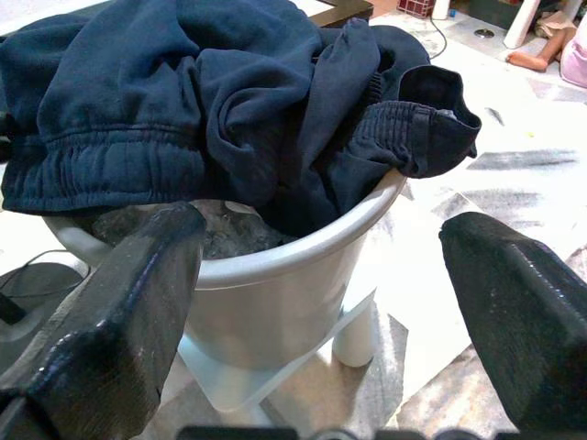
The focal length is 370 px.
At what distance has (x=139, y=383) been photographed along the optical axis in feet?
0.216

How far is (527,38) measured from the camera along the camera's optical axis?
1.663 meters

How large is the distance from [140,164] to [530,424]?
0.669ft

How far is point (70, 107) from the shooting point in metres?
0.201

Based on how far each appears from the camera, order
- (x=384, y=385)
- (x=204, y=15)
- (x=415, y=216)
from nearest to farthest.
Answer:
(x=204, y=15) < (x=384, y=385) < (x=415, y=216)

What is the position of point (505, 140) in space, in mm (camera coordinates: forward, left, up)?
(1210, -694, 249)

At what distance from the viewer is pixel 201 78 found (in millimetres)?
234

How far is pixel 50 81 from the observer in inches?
8.78

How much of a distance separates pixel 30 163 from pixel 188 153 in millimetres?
94

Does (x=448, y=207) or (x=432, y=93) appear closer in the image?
(x=432, y=93)

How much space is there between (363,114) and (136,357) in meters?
0.249

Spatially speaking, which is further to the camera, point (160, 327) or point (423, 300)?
point (423, 300)

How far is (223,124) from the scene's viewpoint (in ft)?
0.705

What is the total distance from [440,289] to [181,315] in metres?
0.886

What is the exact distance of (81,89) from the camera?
20.4 cm

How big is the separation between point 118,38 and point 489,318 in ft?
0.839

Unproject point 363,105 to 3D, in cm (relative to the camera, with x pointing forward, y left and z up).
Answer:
(28.1, -5.2, 8.4)

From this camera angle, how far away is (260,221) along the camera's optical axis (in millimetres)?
298

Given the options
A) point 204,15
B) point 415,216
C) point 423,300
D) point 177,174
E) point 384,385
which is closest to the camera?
point 177,174

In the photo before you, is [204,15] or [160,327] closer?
[160,327]

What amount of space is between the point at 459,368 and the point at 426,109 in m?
0.688

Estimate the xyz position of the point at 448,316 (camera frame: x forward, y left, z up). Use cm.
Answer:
(83.2, -34.7, -22.9)

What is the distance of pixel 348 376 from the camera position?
757mm
